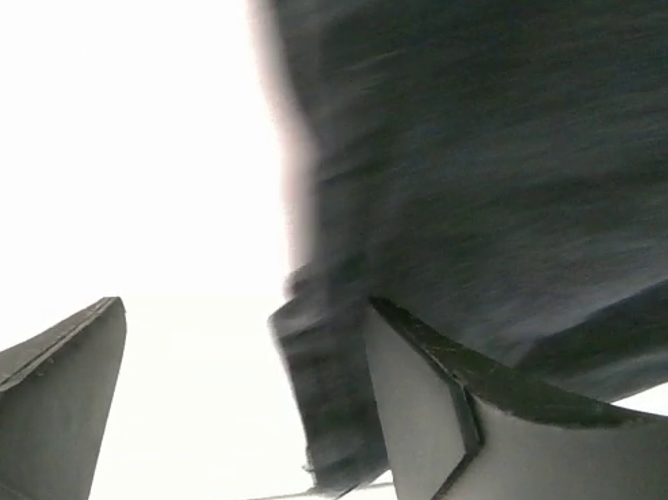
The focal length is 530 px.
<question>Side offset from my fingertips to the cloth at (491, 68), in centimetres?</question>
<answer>Best guess: 5.9 centimetres right.</answer>
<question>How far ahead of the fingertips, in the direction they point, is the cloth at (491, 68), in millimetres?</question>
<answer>28 millimetres in the pointing direction.</answer>
